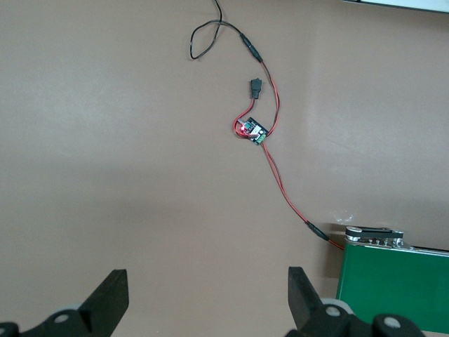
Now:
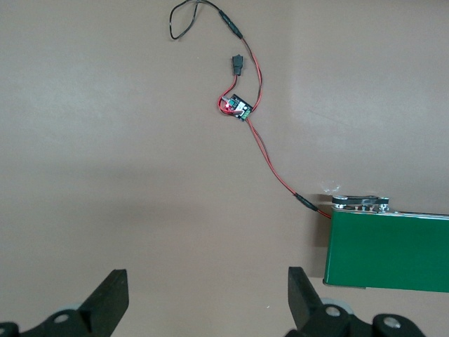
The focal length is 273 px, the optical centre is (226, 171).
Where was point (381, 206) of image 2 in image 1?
[395, 240]
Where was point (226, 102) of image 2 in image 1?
[242, 124]
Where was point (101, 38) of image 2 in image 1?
[120, 53]
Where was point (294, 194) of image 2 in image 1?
[305, 221]
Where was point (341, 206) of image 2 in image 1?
[355, 238]
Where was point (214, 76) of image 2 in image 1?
[231, 98]
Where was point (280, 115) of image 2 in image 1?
[295, 141]
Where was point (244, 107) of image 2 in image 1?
[260, 130]
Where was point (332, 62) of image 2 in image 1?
[351, 91]
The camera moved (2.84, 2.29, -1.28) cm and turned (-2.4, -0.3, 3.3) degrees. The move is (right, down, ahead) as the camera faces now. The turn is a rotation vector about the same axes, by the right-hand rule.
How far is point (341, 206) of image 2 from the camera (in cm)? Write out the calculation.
Match in image 1: (355, 238)
Lens distortion: small
Without the rotation = (355, 238) rotated by (2.4, 0.3, -3.3) degrees = (359, 219)
Shift in x = 359 - 341 = 18 px
Pixels from centre = 359 - 226 = 133 px
Depth = (focal length * move right - pixels from centre * move ahead) / shift = (273 * 2.84 - 133 * (-1.28)) / 18 = (775.32 - (-170.24)) / 18 = 945.56 / 18 = 52.5 cm
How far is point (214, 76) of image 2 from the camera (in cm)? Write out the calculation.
Match in image 1: (231, 98)
Lens distortion: small
Without the rotation = (231, 98) rotated by (2.4, 0.3, -3.3) degrees = (228, 85)
Shift in x = 228 - 214 = 14 px
Pixels from centre = 228 - 226 = 2 px
Depth = (focal length * move right - pixels from centre * move ahead) / shift = (273 * 2.84 - 2 * (-1.28)) / 14 = (775.32 - (-2.56)) / 14 = 777.88 / 14 = 55.6 cm
